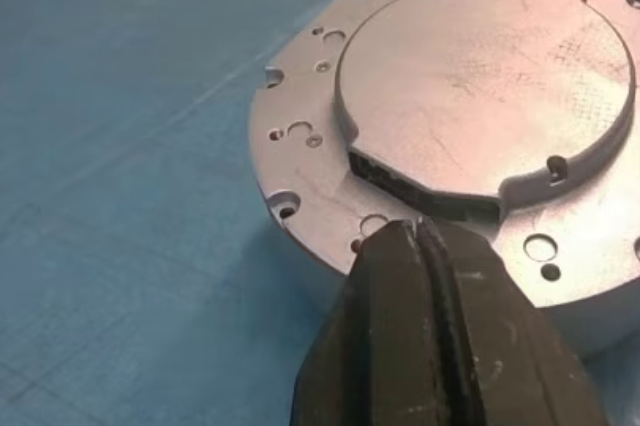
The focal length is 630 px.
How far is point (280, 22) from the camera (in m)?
0.24
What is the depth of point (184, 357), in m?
0.13
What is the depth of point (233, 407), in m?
0.12
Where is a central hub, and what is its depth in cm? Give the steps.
Pixel: (487, 92)
Opposite edges: (335, 96), (632, 96)
Size in the image = 632 - 335 = 297 px
Real size: about 5.5 cm
Distance from the camera = focal length * real size / size in the image = 630 * 5.5 / 297 = 11.7 cm
